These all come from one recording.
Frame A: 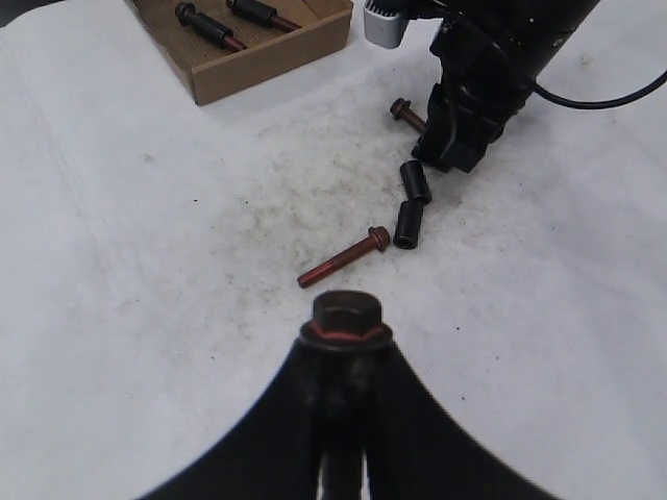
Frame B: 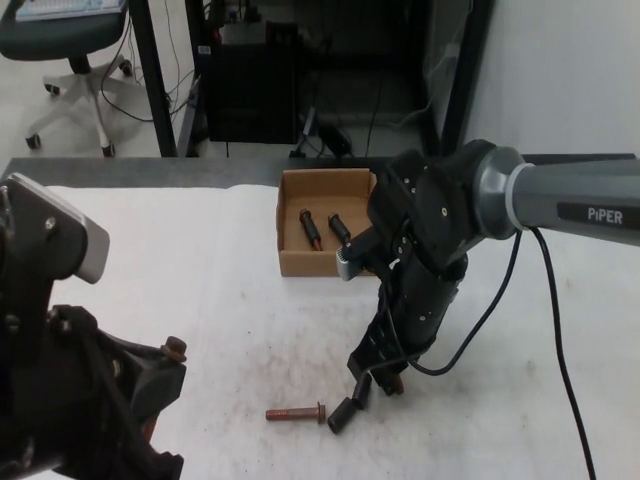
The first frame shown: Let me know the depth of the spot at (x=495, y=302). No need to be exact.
0.37m

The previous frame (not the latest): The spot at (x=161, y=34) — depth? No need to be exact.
0.46m

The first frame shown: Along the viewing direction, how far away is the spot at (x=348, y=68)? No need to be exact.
0.47m

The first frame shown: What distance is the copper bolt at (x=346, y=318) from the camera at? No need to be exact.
0.10m

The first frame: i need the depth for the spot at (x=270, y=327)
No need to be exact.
0.35m

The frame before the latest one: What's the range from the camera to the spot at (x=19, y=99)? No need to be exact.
0.42m

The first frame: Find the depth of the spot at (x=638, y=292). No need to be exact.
0.39m

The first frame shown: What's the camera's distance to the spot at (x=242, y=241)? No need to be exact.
0.38m

